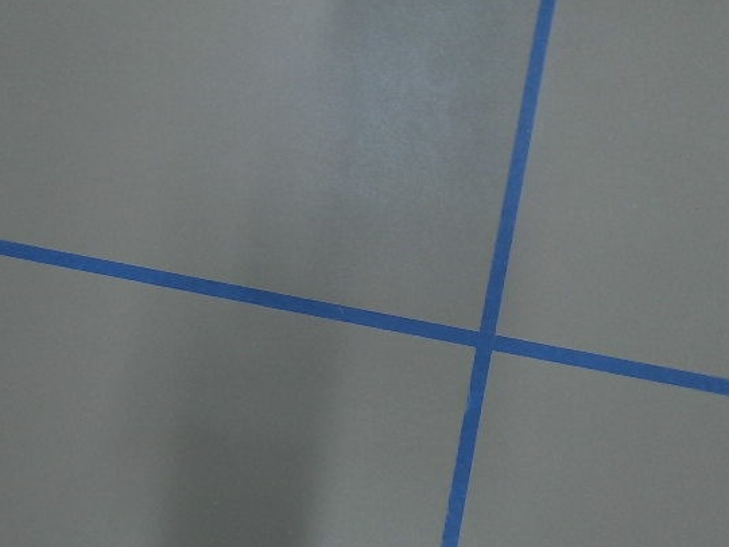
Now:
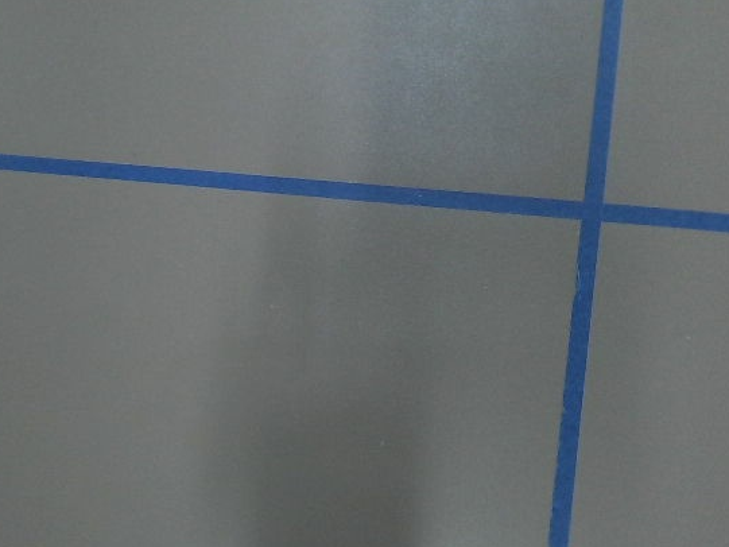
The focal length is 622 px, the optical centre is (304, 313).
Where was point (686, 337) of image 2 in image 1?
[554, 457]
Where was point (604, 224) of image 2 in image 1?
[495, 352]
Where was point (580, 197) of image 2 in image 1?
[476, 327]
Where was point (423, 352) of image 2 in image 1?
[333, 452]
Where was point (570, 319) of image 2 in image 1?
[460, 434]
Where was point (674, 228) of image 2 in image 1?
[551, 362]
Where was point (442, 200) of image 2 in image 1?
[360, 317]
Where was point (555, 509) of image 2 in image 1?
out of view
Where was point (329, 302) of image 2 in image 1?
[253, 400]
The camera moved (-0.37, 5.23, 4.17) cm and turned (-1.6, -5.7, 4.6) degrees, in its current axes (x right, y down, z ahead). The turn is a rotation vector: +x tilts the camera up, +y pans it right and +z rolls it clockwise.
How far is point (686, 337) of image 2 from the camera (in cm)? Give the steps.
In image 1: (554, 457)
Lens distortion: small
With the camera's turn undone = (554, 457) rotated by (1.6, 5.7, -4.6) degrees = (638, 421)
Shift in y = 421 - 337 = 84 px
Pixels from centre = 421 - 313 = 108 px
Depth = (focal length * move down - pixels from centre * move ahead) / shift = (622 * 5.23 - 108 * 4.17) / 84 = (3253.06 - 450.36) / 84 = 2802.7 / 84 = 33.4 cm
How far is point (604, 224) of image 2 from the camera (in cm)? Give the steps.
In image 1: (495, 352)
Lens distortion: small
With the camera's turn undone = (495, 352) rotated by (1.6, 5.7, -4.6) degrees = (567, 317)
Shift in y = 317 - 224 = 93 px
Pixels from centre = 317 - 313 = 4 px
Depth = (focal length * move down - pixels from centre * move ahead) / shift = (622 * 5.23 - 4 * 4.17) / 93 = (3253.06 - 16.68) / 93 = 3236.38 / 93 = 34.8 cm
